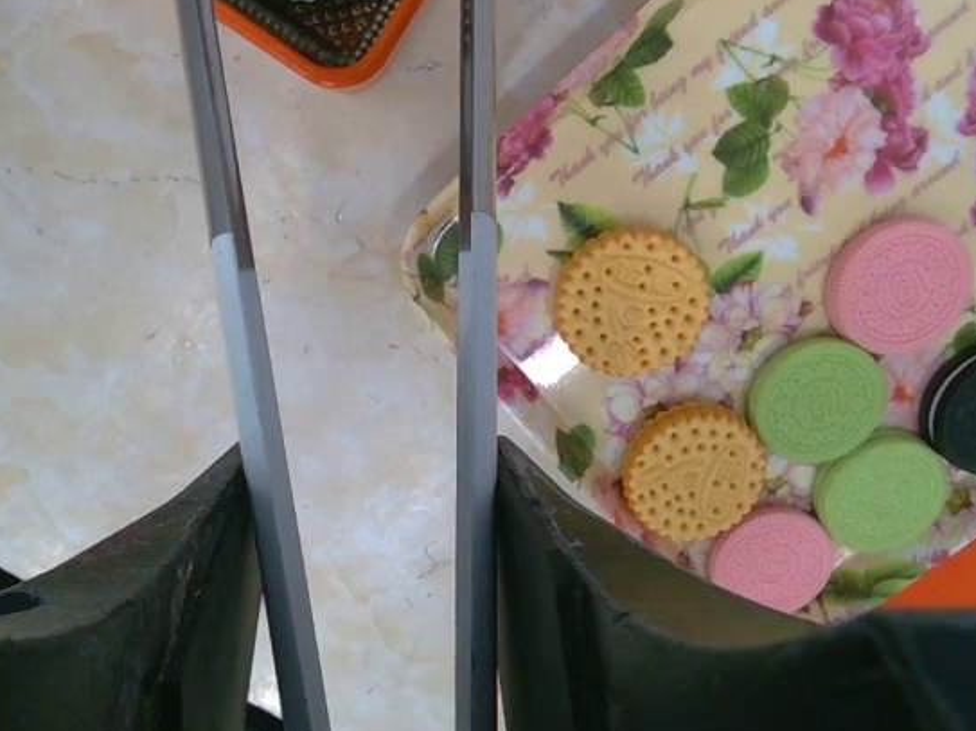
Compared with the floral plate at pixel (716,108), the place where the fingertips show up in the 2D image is lower.
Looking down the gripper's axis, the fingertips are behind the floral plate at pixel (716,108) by 129mm.
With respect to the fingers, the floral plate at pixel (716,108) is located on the right.
